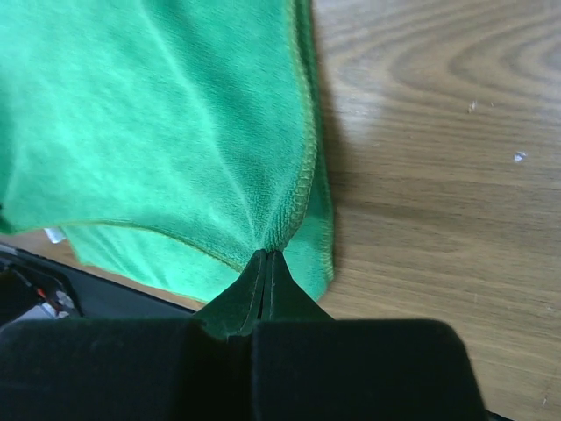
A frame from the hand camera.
**Which lies at a shorter distance from the camera: the spot at 298,63 or the spot at 501,350? Format: JSON**
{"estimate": "spot at 298,63"}

**I want to know how far the spot at 458,276 is from the camera. In inches, please. Format: JSON**
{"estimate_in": 6.2}

**Give the depth of the spot at 401,112 relative to the camera. In inches, please. Format: JSON**
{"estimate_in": 5.2}

**Report the point-to-point distance between the spot at 152,158 and the spot at 501,350. In inches, please. Format: JSON**
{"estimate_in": 8.5}

**Find the depth of the spot at 233,87. In inches, please. Format: JSON**
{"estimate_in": 6.1}

**Which is further into the scene, the spot at 377,22 or the spot at 152,158? Format: JSON**
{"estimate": "spot at 152,158"}

**So how far is the spot at 298,63 from the spot at 377,22 in inches? Format: JSON**
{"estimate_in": 1.3}

